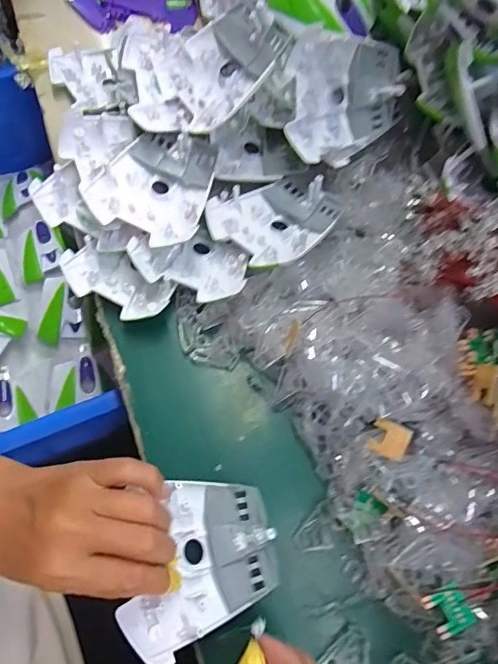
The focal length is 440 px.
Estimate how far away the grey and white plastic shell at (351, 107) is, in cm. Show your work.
Endpoints: (336, 34), (336, 167)
True span: about 12.0 cm
Apparent span = 167 - 34 = 133 px
Distance from the camera = focal length * true span / apparent span = 440 * 12.0 / 133 = 39.7 cm
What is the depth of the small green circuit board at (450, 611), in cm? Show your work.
Endpoints: (439, 590), (461, 632)
True span: about 3.1 cm
Apparent span = sqrt((461 - 439)^2 + (632 - 590)^2) = 47 px
Distance from the camera = focal length * true span / apparent span = 440 * 3.1 / 47 = 29.0 cm
